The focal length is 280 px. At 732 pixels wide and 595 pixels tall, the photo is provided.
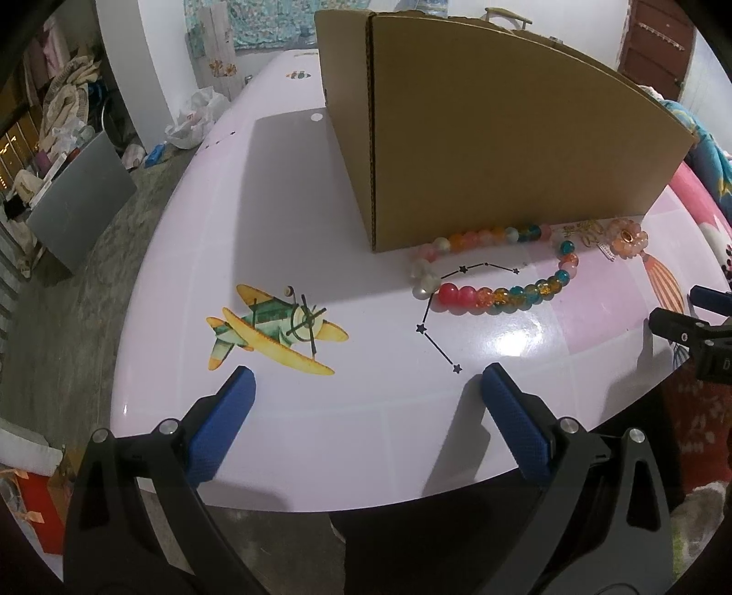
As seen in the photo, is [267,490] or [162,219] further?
[162,219]

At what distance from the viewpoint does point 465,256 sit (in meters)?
0.145

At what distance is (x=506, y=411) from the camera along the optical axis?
0.083 meters

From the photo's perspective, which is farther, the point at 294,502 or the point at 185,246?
the point at 185,246

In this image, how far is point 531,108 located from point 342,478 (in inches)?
6.47

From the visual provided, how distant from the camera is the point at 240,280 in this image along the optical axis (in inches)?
5.44

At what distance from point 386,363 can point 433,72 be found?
112 millimetres

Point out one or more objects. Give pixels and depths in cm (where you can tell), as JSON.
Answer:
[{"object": "tall cardboard box", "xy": [498, 142], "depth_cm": 9.5}, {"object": "table", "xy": [274, 192], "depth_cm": 17.4}, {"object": "multicoloured bead bracelet", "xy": [498, 275]}]

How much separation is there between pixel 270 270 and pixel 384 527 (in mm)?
133

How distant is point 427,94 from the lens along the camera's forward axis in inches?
2.92

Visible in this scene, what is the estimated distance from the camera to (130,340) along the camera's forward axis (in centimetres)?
12.0

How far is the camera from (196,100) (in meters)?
1.119

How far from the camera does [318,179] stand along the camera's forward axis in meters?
0.180

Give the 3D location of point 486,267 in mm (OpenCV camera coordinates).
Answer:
(64, -13, 141)

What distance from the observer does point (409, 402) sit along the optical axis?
0.108 metres

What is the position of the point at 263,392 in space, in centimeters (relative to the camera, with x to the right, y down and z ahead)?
(-4.4, 4.4, 10.9)

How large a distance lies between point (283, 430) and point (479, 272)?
0.398ft

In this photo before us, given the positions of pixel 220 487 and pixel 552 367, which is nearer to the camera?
pixel 220 487
